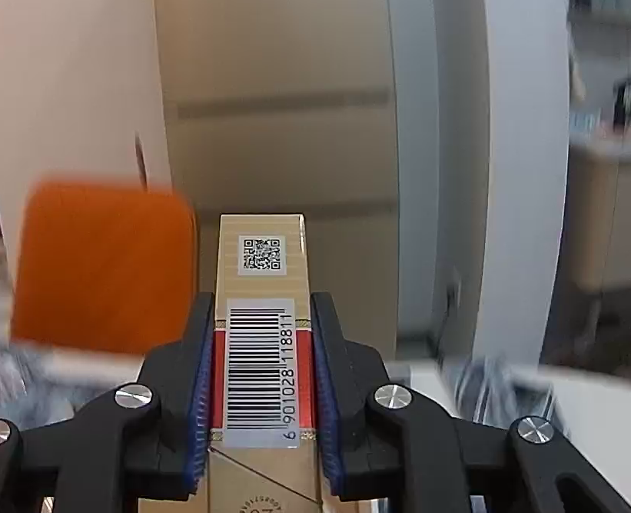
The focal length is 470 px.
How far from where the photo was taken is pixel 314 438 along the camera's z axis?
9.5cm

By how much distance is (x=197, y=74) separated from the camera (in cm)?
94.5

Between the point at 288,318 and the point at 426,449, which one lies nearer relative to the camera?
the point at 426,449

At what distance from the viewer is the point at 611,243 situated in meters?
1.193

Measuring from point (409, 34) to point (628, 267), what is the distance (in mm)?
1027

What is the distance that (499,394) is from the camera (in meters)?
0.393

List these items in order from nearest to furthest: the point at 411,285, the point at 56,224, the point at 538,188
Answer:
1. the point at 56,224
2. the point at 538,188
3. the point at 411,285

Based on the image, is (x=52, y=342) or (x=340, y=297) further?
(x=340, y=297)

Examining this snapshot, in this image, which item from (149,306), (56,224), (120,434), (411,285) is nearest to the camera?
(120,434)

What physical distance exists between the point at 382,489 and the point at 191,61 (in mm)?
1012

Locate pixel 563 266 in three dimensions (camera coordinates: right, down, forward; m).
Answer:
(0.780, 0.056, 1.342)

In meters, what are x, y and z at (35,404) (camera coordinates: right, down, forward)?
(-0.268, 0.157, 0.392)

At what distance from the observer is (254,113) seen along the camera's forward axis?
3.212ft

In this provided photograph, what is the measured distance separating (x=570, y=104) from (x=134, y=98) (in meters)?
1.347

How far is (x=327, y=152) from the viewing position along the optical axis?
39.95 inches

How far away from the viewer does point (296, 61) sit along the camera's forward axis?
0.942 metres

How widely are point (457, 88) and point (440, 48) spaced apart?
0.198 m

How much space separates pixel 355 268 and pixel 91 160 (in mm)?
1029

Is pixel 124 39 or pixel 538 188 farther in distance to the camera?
pixel 124 39

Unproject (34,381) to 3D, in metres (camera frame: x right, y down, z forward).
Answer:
(-0.289, 0.143, 0.425)

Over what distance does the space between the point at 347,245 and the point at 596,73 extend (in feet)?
3.889

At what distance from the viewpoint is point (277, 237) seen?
0.126 metres

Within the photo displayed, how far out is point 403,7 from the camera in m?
1.361
